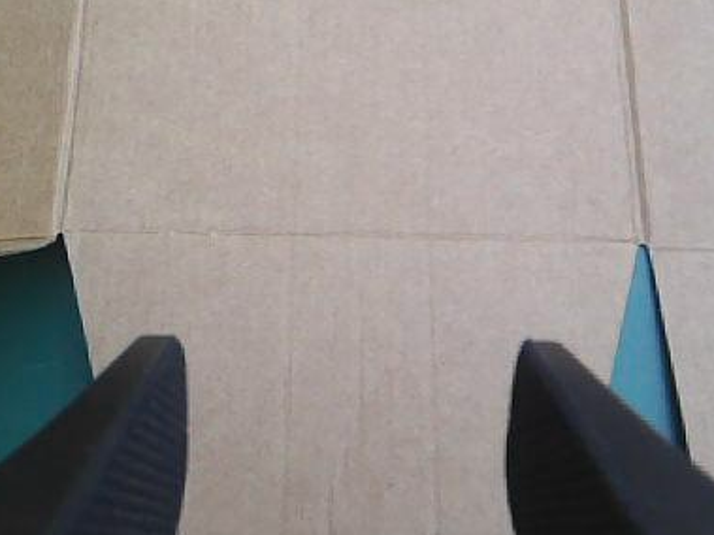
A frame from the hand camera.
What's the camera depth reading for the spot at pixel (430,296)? 29.0cm
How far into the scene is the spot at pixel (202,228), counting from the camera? 29.5cm
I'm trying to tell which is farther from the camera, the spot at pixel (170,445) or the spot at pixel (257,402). the spot at pixel (257,402)
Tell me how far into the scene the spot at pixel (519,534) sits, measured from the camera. 12.0cm
